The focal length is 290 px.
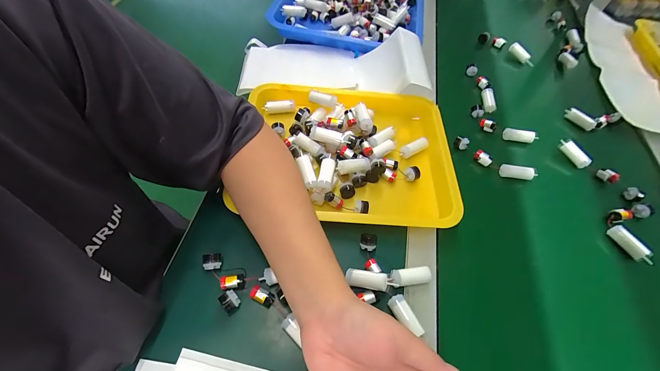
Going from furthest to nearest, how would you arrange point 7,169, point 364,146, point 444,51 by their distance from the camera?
1. point 444,51
2. point 364,146
3. point 7,169

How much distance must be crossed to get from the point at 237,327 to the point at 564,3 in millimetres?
1250

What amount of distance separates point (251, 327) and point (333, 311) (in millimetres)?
134

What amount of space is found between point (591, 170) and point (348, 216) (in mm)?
466

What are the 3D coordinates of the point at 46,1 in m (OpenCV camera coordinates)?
(-0.177, -0.115, 0.183)

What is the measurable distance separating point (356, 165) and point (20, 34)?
0.350 m

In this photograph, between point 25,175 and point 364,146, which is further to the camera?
point 364,146

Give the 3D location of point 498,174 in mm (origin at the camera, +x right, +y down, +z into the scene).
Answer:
(288, -19, 502)

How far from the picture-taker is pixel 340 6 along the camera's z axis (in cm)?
71.4

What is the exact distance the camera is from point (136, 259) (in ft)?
1.014

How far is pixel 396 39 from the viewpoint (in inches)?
22.37

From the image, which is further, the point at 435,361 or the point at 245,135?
the point at 245,135

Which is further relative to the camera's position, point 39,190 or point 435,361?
point 435,361

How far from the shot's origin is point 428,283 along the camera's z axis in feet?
1.219

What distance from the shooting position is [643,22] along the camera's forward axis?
0.815m

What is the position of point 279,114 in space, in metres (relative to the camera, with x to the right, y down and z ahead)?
(-0.092, -0.129, 0.531)

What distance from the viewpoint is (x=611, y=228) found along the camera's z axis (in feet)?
1.446

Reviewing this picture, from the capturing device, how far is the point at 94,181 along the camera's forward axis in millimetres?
241

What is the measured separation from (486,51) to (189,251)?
79.8 centimetres

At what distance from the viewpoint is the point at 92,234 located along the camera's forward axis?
245 mm

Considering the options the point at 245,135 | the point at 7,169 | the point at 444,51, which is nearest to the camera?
the point at 7,169

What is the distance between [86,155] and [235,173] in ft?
0.422

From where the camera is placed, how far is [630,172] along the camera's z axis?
51.9cm
